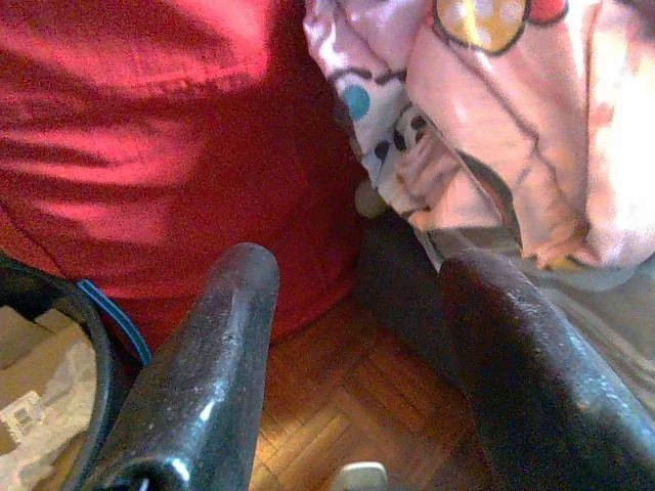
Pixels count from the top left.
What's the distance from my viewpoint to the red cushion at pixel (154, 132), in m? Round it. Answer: 0.32 m or so.
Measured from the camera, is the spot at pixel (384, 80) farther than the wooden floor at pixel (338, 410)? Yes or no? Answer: no
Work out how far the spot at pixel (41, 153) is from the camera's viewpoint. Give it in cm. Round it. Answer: The camera is 28 cm from the spot at pixel (41, 153).
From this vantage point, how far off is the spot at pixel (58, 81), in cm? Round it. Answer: The spot at pixel (58, 81) sits about 24 cm away.
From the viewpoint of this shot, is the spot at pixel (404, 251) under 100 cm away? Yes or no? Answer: yes
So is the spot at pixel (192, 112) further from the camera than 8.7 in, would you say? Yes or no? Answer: yes
